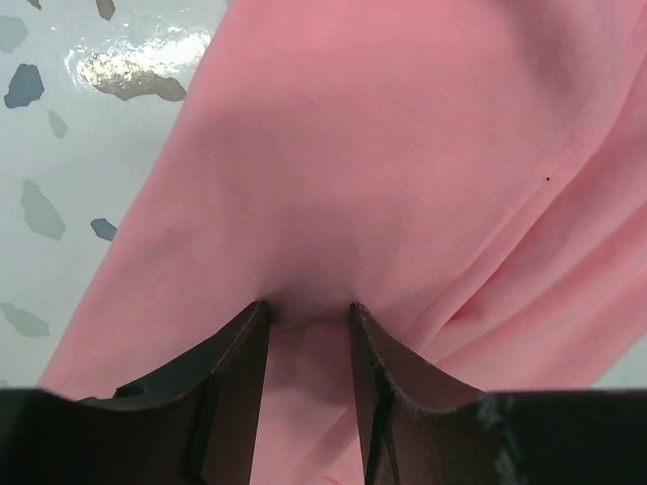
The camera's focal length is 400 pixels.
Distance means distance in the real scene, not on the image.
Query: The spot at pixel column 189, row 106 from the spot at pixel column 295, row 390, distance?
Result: 11.8 cm
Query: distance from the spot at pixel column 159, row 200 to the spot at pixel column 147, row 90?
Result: 3.5 cm
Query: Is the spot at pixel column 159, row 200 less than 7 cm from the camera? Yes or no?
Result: No
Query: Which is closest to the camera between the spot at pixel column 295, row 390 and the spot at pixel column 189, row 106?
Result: The spot at pixel column 189, row 106
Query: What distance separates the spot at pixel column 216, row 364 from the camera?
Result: 8.7 cm
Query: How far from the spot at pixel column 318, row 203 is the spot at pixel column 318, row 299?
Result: 3.8 cm
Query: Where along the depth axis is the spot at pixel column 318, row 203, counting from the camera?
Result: 14.0 cm
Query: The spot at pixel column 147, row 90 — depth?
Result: 12.3 cm
